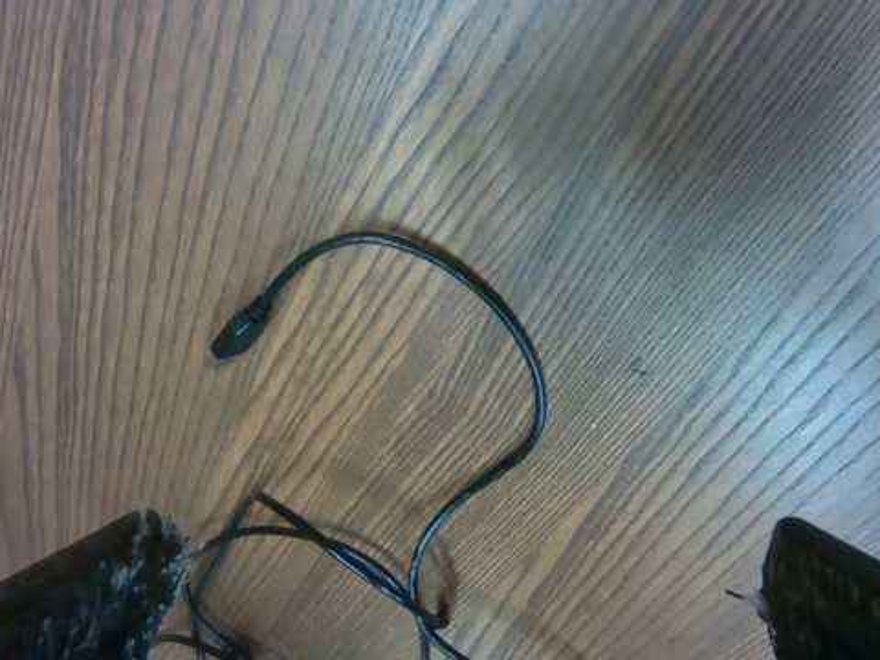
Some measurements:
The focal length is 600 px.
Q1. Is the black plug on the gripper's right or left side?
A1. left

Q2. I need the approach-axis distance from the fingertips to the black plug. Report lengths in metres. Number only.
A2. 0.18

